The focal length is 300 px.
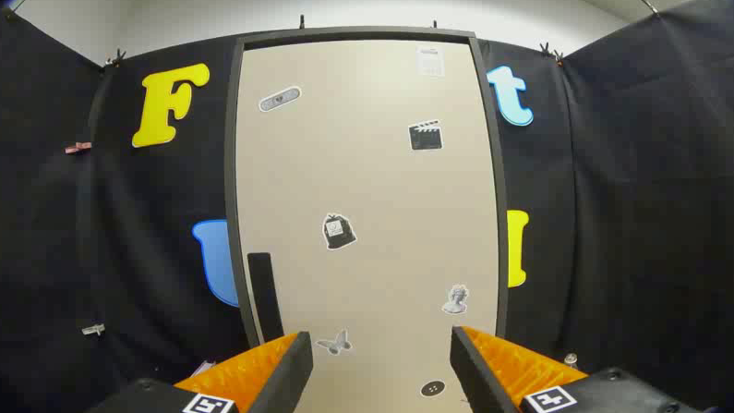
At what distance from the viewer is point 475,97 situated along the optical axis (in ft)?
1.29

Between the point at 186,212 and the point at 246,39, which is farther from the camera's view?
the point at 186,212

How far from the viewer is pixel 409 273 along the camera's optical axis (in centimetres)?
38.2

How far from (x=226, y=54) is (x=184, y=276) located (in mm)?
827

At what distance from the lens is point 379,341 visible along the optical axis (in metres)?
0.38

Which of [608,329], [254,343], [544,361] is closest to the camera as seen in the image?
[544,361]

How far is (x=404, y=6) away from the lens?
1026mm

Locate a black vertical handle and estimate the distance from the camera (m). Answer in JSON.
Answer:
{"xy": [263, 293], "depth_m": 0.366}

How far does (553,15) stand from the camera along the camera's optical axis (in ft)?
3.63

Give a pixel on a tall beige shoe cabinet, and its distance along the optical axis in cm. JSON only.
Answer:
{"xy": [371, 165], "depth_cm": 38.4}

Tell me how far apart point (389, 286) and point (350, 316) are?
2.73 inches

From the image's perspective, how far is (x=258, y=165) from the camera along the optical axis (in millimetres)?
375

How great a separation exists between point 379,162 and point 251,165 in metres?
0.17

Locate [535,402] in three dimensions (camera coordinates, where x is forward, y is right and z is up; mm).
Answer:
(65, 52, -71)

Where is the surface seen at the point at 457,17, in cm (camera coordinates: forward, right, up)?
(105.1, 39.1, 96.7)

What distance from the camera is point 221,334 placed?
79.0 centimetres

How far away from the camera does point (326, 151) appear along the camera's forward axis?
381 mm

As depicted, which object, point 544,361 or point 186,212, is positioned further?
point 186,212

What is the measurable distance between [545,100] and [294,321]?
116.9 cm
